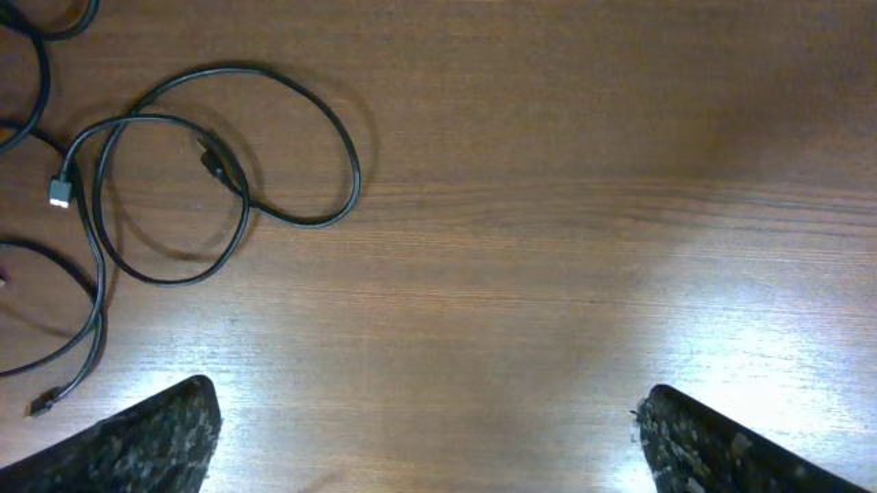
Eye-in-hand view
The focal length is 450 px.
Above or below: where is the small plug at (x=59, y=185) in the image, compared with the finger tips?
In the image, the small plug at (x=59, y=185) is above the finger tips.
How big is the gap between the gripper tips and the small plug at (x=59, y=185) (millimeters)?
It's 414mm.
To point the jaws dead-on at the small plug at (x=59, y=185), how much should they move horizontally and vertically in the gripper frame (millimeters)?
Shift 309mm left and 40mm down.
